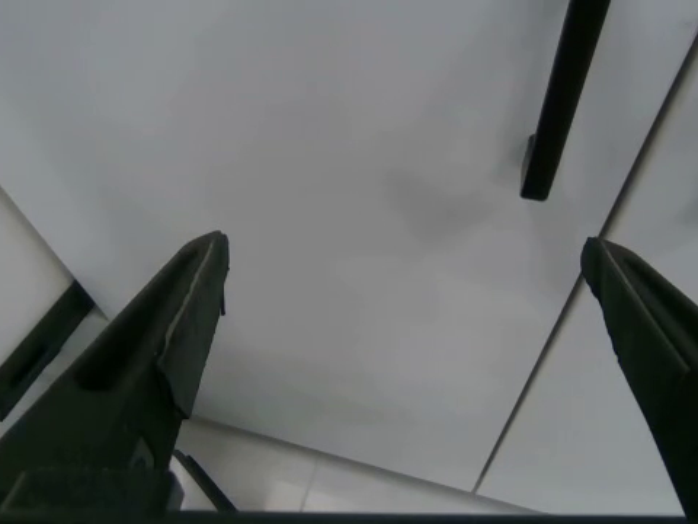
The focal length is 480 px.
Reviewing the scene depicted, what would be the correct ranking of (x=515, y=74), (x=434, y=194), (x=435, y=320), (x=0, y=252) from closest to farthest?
(x=515, y=74) < (x=434, y=194) < (x=435, y=320) < (x=0, y=252)

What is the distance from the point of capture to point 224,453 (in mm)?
659

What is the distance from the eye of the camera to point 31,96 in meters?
0.272

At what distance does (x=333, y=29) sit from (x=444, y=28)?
1.74 inches

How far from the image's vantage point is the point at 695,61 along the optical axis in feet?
0.539

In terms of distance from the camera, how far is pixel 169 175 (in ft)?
0.952

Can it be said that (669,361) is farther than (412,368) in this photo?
No

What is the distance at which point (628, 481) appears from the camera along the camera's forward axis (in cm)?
41.4

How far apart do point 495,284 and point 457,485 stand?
1.231 ft

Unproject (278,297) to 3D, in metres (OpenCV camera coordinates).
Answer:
(-0.053, 0.027, 0.360)

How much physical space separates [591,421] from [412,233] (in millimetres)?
226

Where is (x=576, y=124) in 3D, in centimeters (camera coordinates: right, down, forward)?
(9.5, -5.8, 19.3)

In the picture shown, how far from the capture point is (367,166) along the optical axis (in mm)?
241

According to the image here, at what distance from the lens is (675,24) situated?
0.157 meters

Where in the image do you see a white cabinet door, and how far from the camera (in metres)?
[346, 219], 0.274 metres

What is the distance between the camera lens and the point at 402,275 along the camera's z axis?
29.8 cm

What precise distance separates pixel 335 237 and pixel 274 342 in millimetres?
166

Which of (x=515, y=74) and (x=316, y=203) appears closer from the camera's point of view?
(x=515, y=74)
